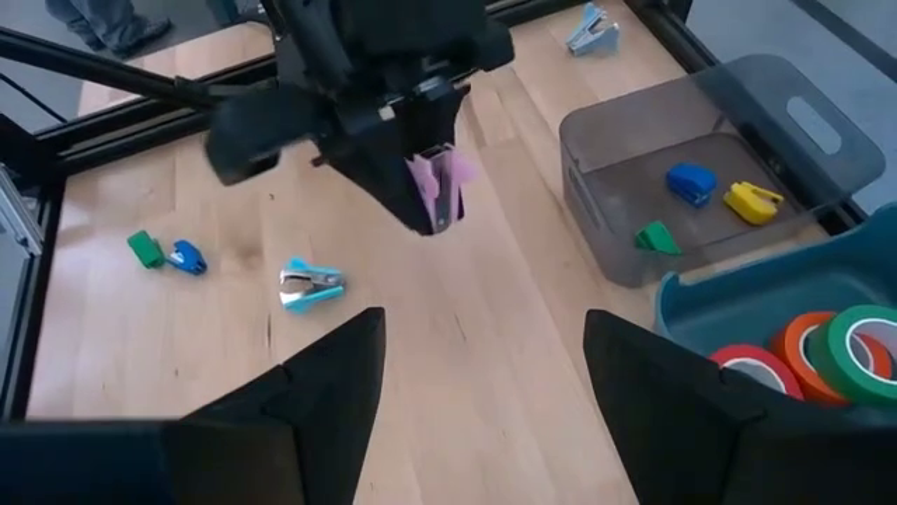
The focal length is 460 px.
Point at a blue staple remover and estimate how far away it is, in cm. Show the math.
Position in the image: (690, 177)
Endpoints: (669, 171), (710, 192)
Size in pixels = sqrt((710 - 669)^2 + (192 - 171)^2) = 46 px
True size: about 3.8 cm
Distance from the camera = focal length * true size / size in pixels = 460 * 3.8 / 46 = 38.0 cm
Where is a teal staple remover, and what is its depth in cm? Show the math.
Position in the image: (323, 279)
Endpoints: (281, 280), (337, 297)
Size in pixels = sqrt((337 - 281)^2 + (297 - 280)^2) = 59 px
True size: about 5.3 cm
Distance from the camera = focal length * true size / size in pixels = 460 * 5.3 / 59 = 41.3 cm
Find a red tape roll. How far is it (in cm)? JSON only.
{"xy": [746, 358], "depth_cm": 31.6}
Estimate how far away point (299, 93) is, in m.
0.212
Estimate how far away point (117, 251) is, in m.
0.479
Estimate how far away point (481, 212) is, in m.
0.435
